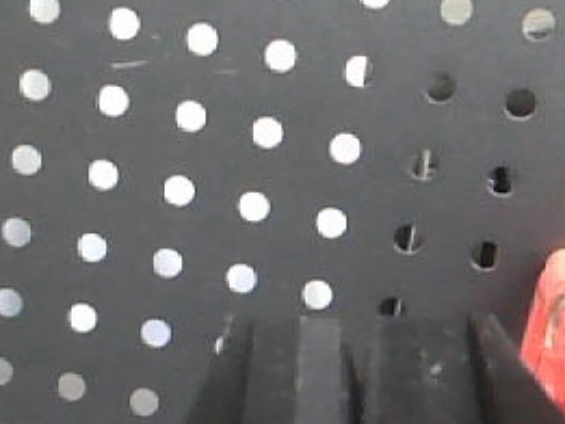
<question>please estimate depth for the spot at pixel (213, 122)
Give it in cm.</question>
<answer>Close to 21.8 cm.</answer>
<question>Camera-to-spot at pixel (89, 24) range? Give it in cm.</question>
<answer>The depth is 21.4 cm.</answer>
<question>Estimate the distance that separates the spot at pixel (414, 217) and the spot at pixel (37, 215). Give it in cm.</question>
<answer>I get 7.7 cm.</answer>
<question>Report the depth value at the spot at pixel (193, 371). Give it in cm.</question>
<answer>Depth: 23.1 cm.</answer>
<question>I want to know how far the spot at pixel (485, 37) is from the spot at pixel (213, 122). Give it in cm.</question>
<answer>I get 5.7 cm.</answer>
<question>Checking: how far is the spot at pixel (414, 217) from my camera right now? Give it in cm.</question>
<answer>I'd estimate 21.6 cm.</answer>
